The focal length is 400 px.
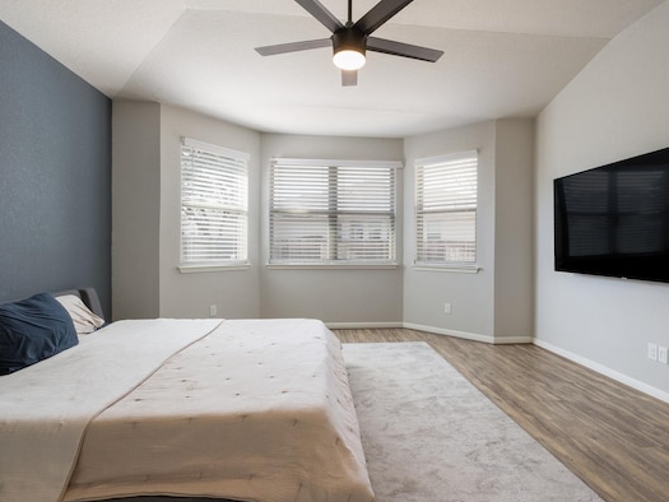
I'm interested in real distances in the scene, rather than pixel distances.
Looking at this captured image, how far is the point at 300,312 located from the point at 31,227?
10.2 feet

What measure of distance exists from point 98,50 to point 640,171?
14.2ft

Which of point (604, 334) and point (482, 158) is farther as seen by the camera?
point (482, 158)

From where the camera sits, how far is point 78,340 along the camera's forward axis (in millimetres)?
2654

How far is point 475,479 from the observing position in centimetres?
185

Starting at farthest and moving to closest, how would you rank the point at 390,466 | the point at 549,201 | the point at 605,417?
the point at 549,201
the point at 605,417
the point at 390,466

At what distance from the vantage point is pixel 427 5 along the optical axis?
113 inches

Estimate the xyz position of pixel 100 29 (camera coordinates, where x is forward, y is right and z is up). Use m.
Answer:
(3.07, -1.74, 1.65)

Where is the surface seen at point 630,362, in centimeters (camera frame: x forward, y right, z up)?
(311, 242, -91)

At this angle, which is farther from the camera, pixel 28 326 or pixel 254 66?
pixel 254 66

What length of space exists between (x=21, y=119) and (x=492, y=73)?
3.86 m

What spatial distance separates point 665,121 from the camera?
279 cm

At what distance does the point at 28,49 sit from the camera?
9.79 feet

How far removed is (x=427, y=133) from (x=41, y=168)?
4.14 meters

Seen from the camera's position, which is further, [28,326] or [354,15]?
[354,15]

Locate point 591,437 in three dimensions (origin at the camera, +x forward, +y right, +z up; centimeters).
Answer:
(224, 151, -110)

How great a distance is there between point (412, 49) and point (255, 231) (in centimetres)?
347

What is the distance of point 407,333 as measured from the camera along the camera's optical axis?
5103 millimetres

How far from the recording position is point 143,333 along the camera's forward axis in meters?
2.85

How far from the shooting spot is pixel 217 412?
1.51 meters

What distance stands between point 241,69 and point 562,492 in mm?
3874

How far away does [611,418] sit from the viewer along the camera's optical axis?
2.50 meters

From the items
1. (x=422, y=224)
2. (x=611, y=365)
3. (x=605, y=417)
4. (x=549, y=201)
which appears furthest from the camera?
(x=422, y=224)
